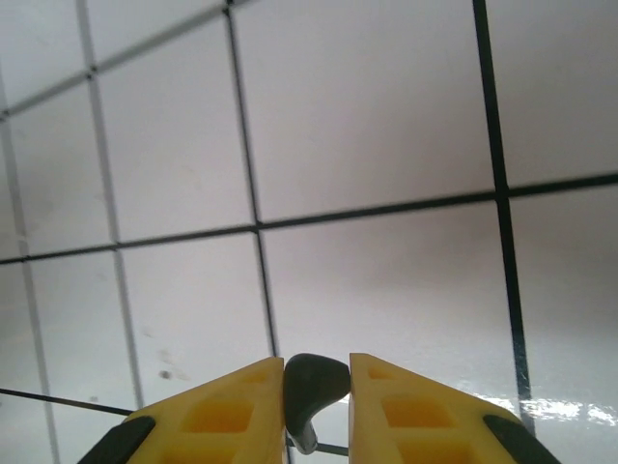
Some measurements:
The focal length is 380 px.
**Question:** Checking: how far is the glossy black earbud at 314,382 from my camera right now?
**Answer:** 3.5 inches.

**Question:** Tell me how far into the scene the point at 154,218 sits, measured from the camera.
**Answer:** 8.0 inches.

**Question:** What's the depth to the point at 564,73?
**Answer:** 4.6 inches.

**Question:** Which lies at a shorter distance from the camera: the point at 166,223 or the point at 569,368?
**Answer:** The point at 569,368.

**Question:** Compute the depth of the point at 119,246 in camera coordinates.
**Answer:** 8.6 inches.

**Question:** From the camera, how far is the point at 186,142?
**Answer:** 7.4 inches.

